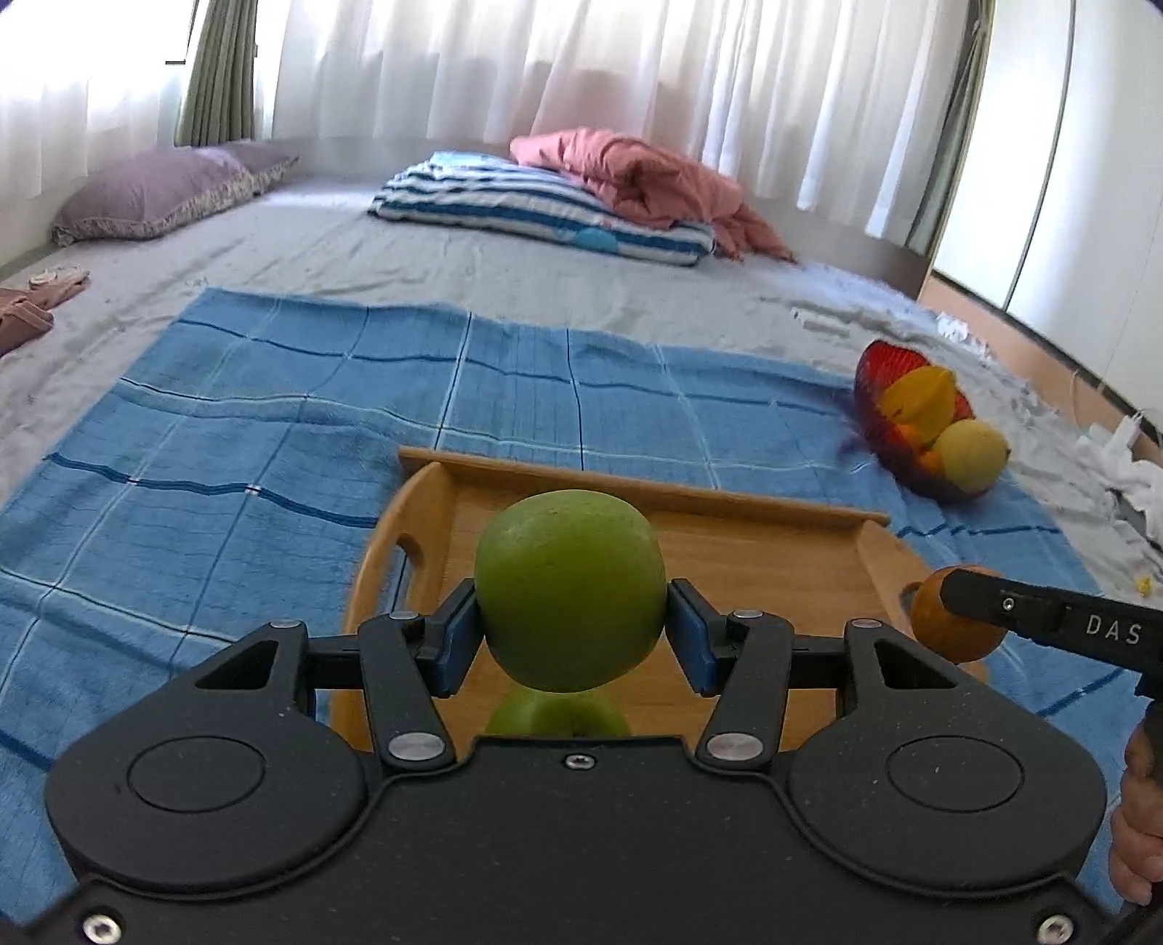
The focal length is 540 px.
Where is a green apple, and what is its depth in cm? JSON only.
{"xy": [571, 586], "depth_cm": 12.1}
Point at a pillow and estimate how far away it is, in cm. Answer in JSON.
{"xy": [153, 193], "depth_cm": 73.0}
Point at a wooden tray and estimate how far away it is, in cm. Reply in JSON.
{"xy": [764, 553], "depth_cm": 34.5}
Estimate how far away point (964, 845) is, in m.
0.034
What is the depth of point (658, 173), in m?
0.933
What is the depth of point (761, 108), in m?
1.281
